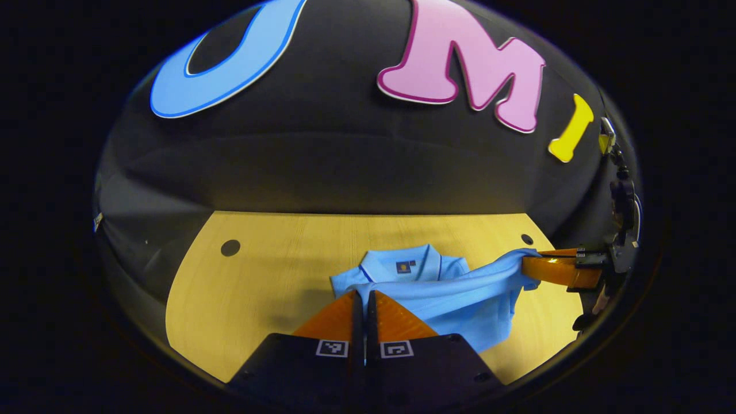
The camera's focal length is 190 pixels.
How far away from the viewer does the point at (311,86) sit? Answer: roughly 0.170 m
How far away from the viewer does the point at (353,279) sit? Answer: roughly 0.324 m
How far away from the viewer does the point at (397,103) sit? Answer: roughly 0.207 m
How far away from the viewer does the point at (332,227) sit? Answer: roughly 0.421 m
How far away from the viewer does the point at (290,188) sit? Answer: roughly 0.328 m
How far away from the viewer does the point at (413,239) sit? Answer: roughly 0.420 m
